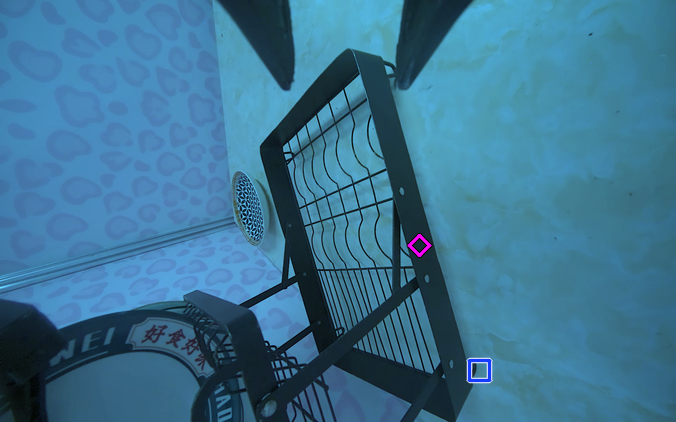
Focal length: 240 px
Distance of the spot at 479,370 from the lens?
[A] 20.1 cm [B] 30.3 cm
[B] 30.3 cm
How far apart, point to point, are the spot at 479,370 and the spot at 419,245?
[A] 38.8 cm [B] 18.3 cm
[B] 18.3 cm
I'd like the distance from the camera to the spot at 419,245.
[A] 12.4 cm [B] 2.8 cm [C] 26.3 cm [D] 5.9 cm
[C] 26.3 cm
